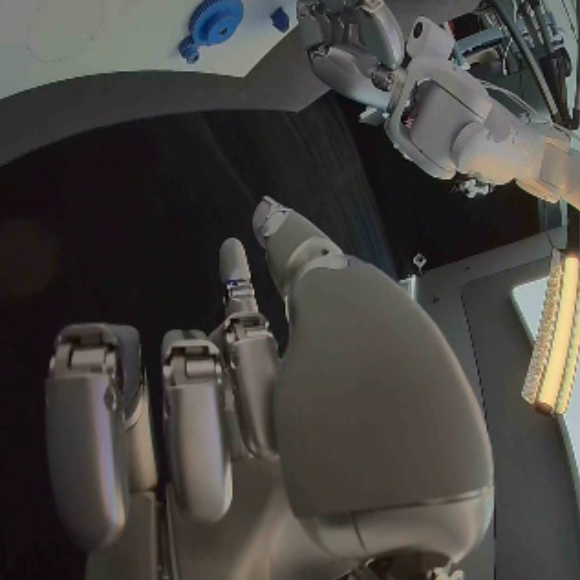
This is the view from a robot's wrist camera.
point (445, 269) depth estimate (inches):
100.3
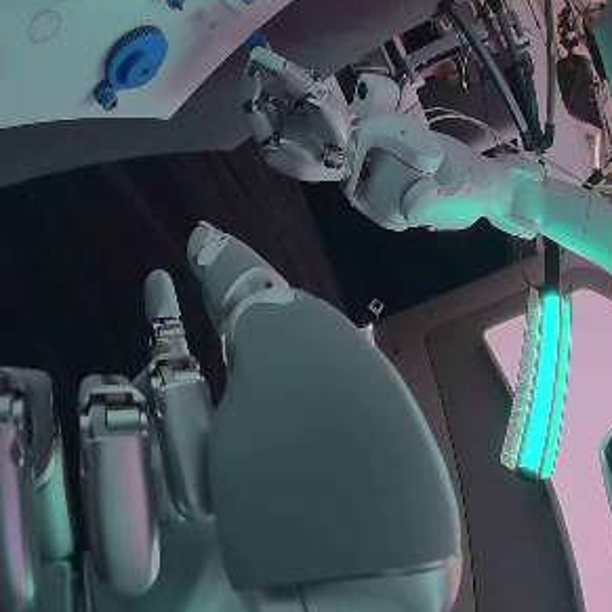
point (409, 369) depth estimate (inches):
101.5
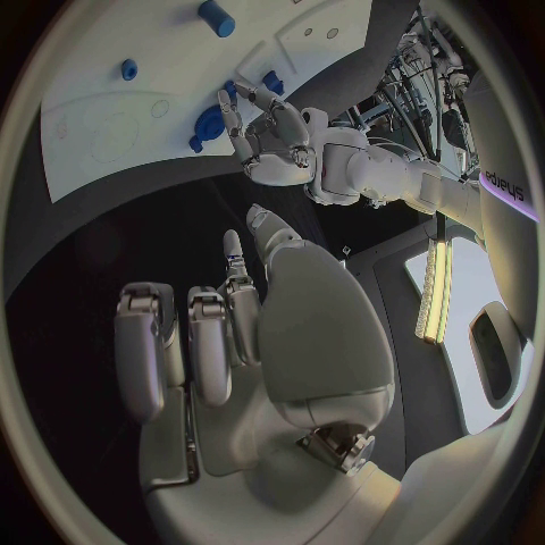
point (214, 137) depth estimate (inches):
8.5
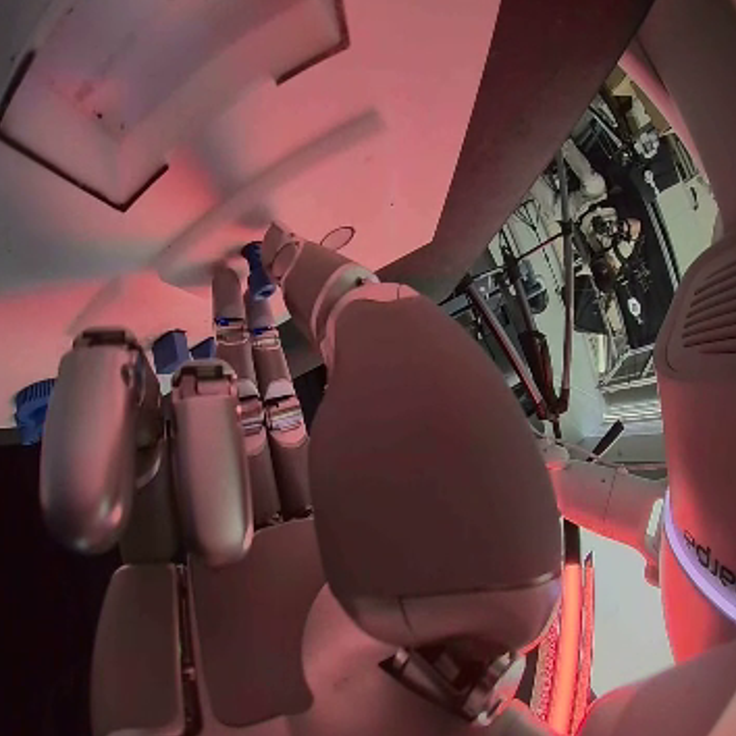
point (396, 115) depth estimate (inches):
3.7
